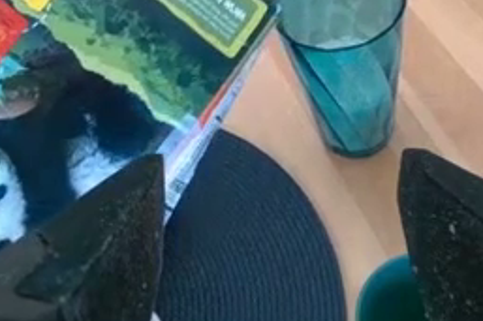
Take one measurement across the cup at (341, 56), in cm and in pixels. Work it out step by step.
Real size ≈ 7.3 cm
Opposite edges: (290, 56), (399, 56)
Apparent size = 399 - 290 = 109 px
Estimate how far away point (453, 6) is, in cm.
58.7
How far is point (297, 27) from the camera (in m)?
0.460
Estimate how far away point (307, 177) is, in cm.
51.6
